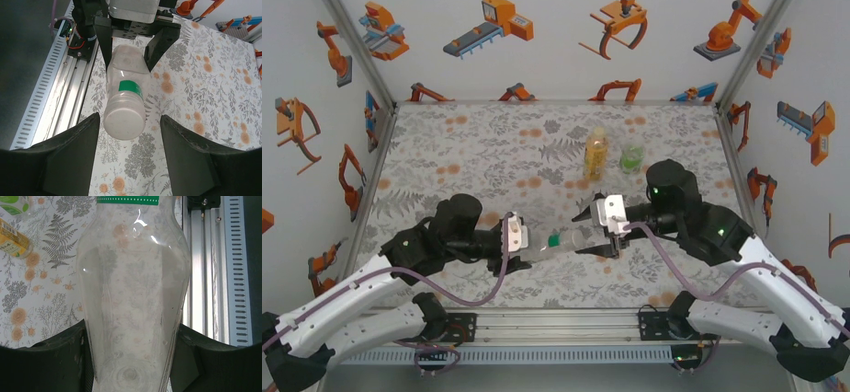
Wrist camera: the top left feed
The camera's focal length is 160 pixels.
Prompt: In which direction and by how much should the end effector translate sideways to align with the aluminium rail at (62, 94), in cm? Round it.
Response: left 19 cm

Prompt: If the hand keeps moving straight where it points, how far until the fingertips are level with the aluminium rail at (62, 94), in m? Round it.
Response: 0.21 m

